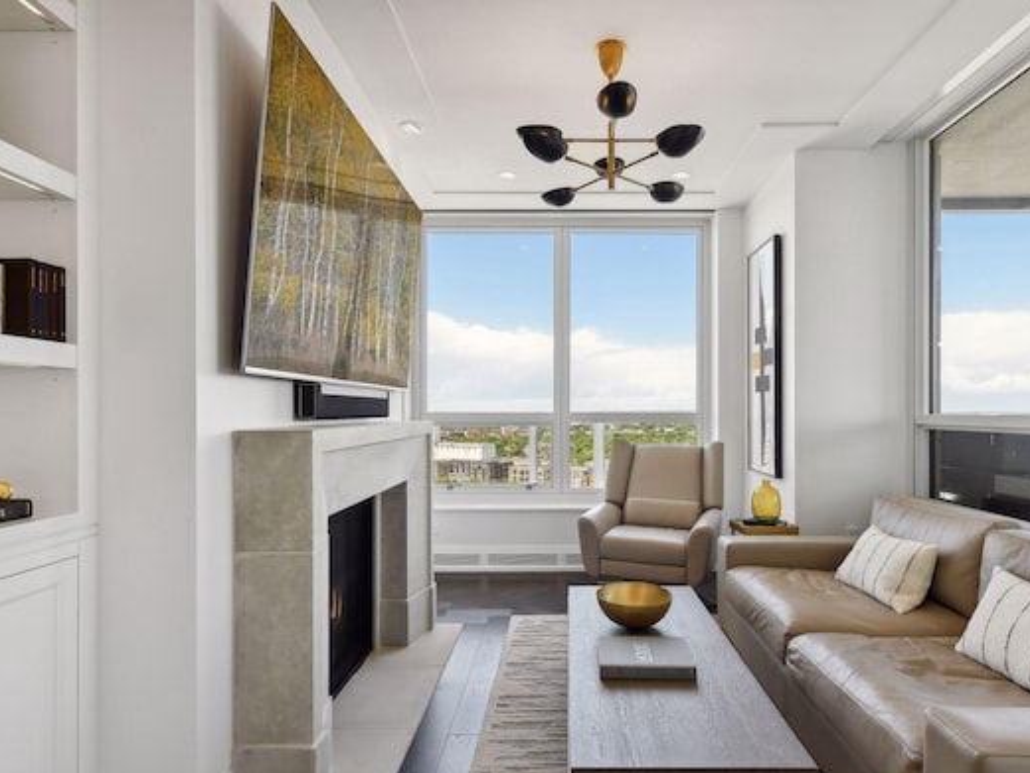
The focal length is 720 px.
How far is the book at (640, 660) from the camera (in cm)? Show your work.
Edges: (596, 656), (694, 656)
Physical span ≈ 30.4 cm
Span in pixels = 694 - 596 = 98 px
Distance = focal length * physical span / span in pixels = 720 * 30.4 / 98 = 223.3 cm
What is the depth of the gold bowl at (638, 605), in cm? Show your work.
Edges: (597, 601), (671, 601)
Physical span ≈ 26.7 cm
Span in pixels = 671 - 597 = 74 px
Distance = focal length * physical span / span in pixels = 720 * 26.7 / 74 = 259.8 cm
